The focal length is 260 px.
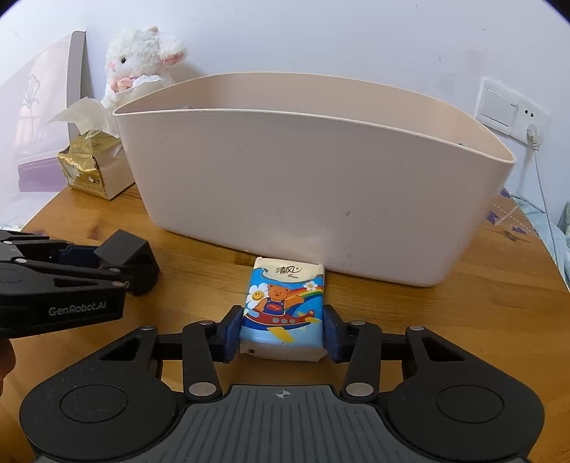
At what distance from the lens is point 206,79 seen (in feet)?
0.865

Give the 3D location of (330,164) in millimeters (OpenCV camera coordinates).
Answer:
(24, -43, 125)

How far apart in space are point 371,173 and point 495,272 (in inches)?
7.59

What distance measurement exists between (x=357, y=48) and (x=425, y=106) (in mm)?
178

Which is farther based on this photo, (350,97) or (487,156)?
(350,97)

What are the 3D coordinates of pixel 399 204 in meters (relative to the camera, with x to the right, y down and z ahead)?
(0.063, -0.025, 0.131)

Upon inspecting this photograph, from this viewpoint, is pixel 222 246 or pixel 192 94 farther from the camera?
pixel 192 94

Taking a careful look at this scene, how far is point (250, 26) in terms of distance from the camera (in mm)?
316

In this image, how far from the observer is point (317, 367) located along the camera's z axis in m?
0.146

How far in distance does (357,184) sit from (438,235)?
61 mm

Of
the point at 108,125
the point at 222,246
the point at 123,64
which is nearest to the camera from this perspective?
the point at 222,246

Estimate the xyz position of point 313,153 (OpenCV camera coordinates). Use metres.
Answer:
(0.015, -0.048, 0.123)

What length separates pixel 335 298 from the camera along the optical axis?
0.184 m

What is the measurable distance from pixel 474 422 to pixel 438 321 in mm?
149

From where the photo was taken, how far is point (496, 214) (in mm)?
277

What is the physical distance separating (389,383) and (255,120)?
0.160 m

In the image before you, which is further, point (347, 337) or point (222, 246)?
point (222, 246)

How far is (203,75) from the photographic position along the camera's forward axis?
1.272ft

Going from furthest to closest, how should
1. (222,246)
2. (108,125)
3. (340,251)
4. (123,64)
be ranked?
(123,64) → (108,125) → (222,246) → (340,251)

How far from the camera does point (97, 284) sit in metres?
0.112

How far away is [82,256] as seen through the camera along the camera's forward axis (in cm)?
16.4

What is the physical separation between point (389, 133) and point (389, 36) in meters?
0.355

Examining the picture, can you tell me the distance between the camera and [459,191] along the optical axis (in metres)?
0.115
